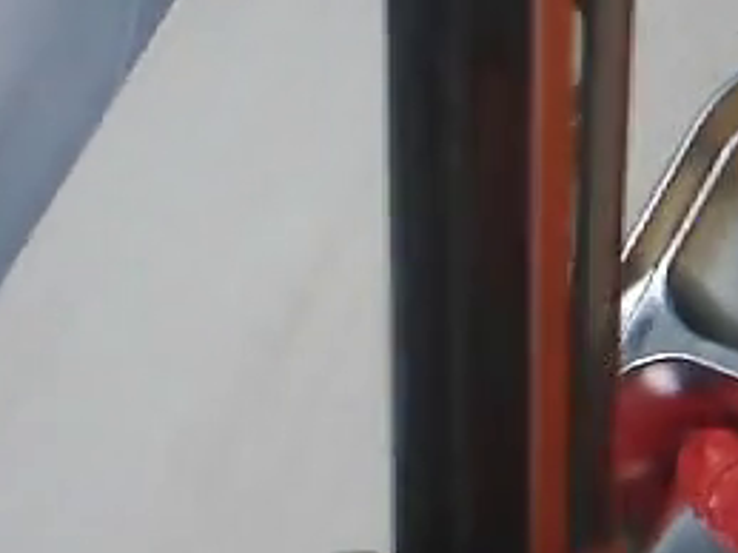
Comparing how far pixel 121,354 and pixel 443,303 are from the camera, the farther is pixel 121,354.
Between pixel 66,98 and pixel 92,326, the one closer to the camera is pixel 92,326.
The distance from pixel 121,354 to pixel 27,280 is 84 mm.
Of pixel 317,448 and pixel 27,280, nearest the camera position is pixel 317,448.
